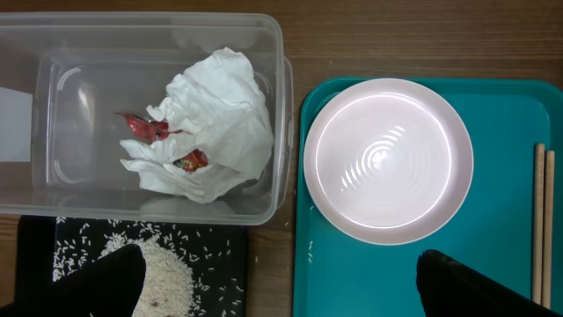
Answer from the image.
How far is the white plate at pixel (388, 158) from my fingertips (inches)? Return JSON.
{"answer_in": 10.6}
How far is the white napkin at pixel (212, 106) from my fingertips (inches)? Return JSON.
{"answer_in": 10.2}
